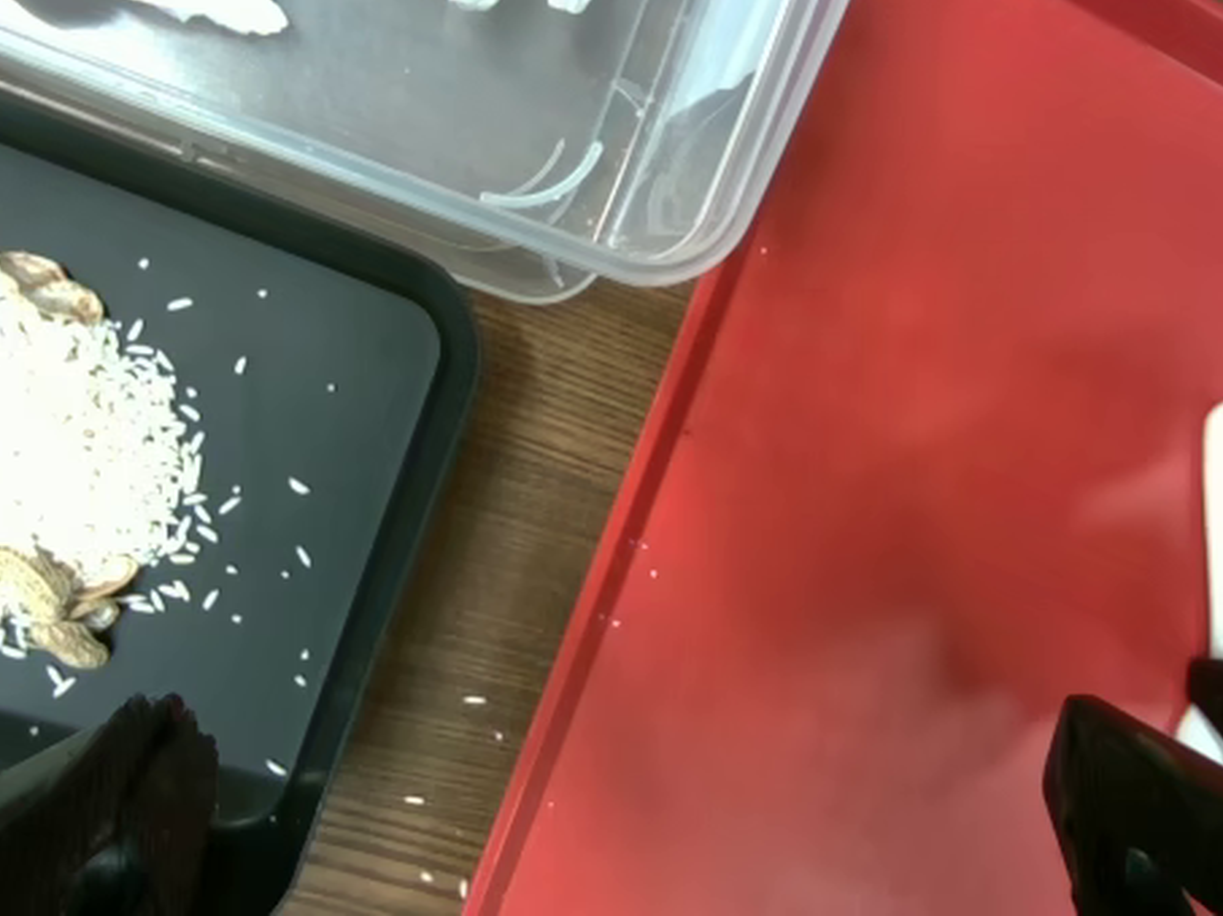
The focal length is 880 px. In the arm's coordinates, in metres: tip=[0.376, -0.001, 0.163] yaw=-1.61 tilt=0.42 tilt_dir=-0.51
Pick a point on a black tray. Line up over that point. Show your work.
Black tray: at (363, 322)
Going straight down, the gripper lands at: (513, 496)
Gap right in the image ~ -0.042 m
Gap up in the image ~ 0.051 m
Image right, in the arm's axes = (cos(yaw), sin(yaw)) = (cos(-1.61), sin(-1.61)) = (-0.039, -0.999)
Image up, in the arm's axes = (-sin(yaw), cos(yaw)) = (0.999, -0.039)
Move = gap right * image right + gap up * image up = -0.042 * (-0.039, -0.999) + 0.051 * (0.999, -0.039) = (0.053, 0.040) m
New position = tip + move = (0.376, -0.001) + (0.053, 0.040) = (0.429, 0.039) m
Distance to move = sqrt(0.053**2 + 0.040**2) = 0.066 m
Lined up to begin with (within 0.02 m)? 0.066 >= 0.02, so no
